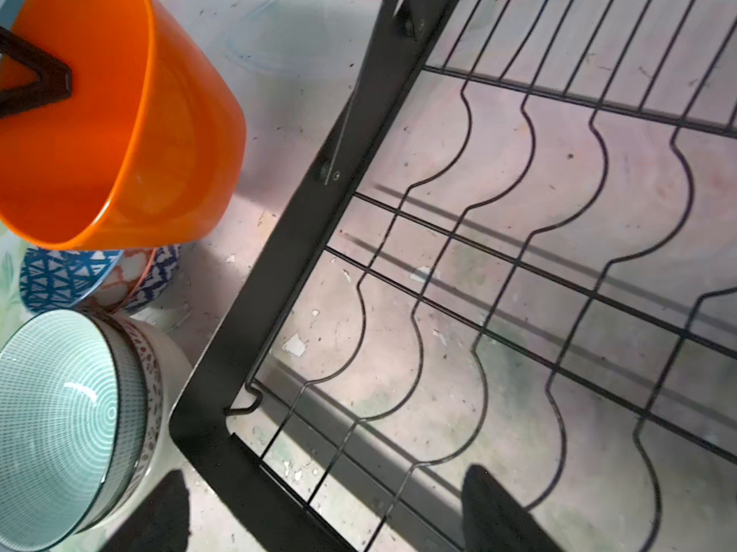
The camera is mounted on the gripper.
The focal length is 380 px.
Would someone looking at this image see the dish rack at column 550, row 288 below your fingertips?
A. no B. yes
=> A. no
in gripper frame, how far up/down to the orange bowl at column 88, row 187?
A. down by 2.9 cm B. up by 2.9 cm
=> B. up by 2.9 cm
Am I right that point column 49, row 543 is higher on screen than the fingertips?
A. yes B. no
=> B. no
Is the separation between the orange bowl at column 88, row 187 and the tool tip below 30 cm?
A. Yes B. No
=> A. Yes
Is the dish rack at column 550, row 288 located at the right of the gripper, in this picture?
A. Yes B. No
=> A. Yes
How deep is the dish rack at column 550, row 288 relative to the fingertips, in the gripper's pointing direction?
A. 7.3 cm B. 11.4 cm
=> B. 11.4 cm
